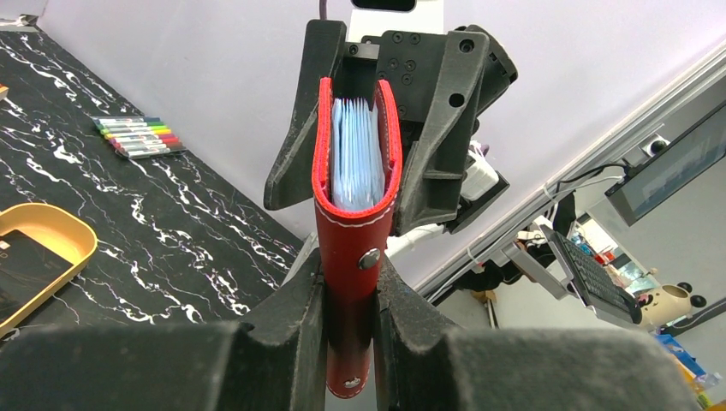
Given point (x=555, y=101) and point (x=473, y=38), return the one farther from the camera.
point (x=555, y=101)
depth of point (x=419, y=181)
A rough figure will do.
16 cm
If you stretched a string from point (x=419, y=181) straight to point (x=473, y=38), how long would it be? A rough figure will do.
9 cm
